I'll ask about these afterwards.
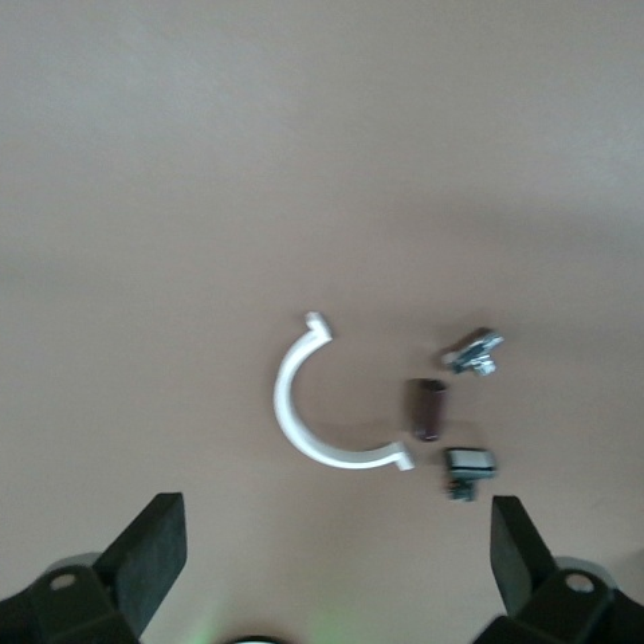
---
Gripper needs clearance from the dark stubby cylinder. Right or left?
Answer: left
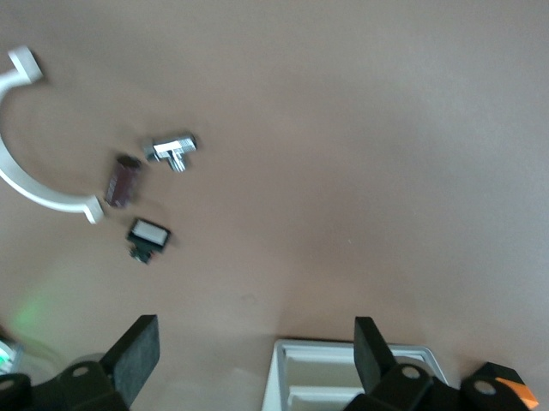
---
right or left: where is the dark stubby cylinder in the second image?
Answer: left
